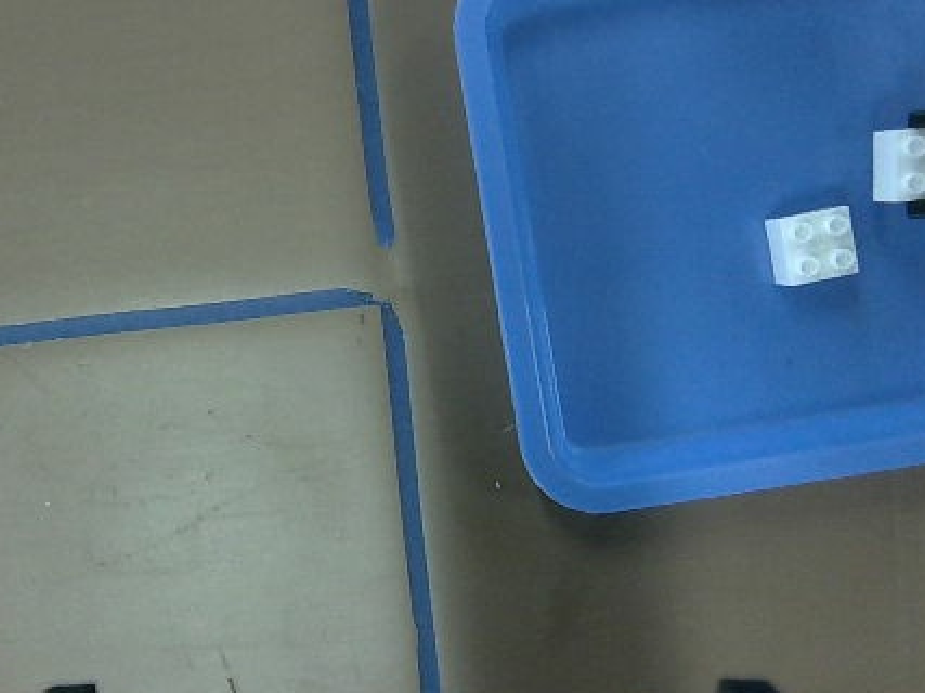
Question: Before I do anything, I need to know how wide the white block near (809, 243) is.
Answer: 3.7 centimetres

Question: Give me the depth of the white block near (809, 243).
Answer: 46.7 centimetres

